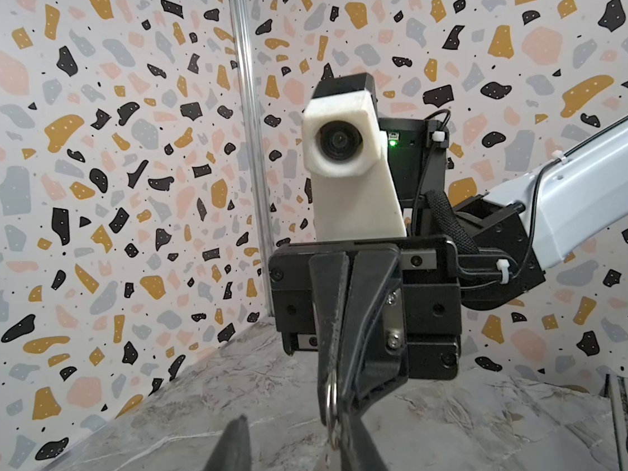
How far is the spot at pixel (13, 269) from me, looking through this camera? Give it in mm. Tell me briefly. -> 553 millimeters or so.
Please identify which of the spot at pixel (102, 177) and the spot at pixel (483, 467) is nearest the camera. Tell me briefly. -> Closer: the spot at pixel (483, 467)
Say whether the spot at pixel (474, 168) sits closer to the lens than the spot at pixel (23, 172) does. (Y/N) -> N
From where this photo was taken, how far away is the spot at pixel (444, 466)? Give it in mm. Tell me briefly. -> Somewhere near 528 millimeters.
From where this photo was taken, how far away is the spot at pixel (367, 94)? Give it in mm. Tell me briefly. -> 167 millimeters, roughly.
